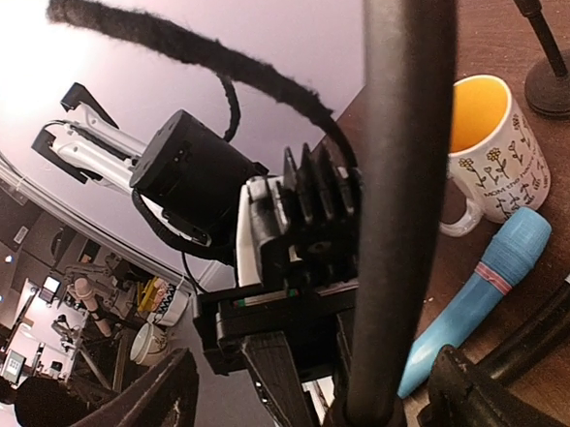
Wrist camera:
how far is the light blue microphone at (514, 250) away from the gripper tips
210 mm.
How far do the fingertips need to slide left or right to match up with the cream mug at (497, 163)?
Right by 141 mm.
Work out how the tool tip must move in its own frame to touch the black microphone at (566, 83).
Right by 281 mm, then up by 88 mm, then forward by 233 mm.
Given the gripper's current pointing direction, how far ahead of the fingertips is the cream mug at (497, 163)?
147 mm.
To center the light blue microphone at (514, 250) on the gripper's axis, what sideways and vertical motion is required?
Right by 162 mm, then down by 45 mm.
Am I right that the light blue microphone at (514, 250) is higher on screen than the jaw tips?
Yes.
